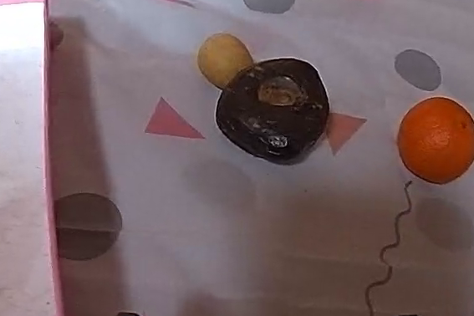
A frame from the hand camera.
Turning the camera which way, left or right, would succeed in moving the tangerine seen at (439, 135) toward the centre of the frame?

right

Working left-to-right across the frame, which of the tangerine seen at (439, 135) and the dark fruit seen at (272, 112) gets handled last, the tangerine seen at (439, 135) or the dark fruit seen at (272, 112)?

the tangerine

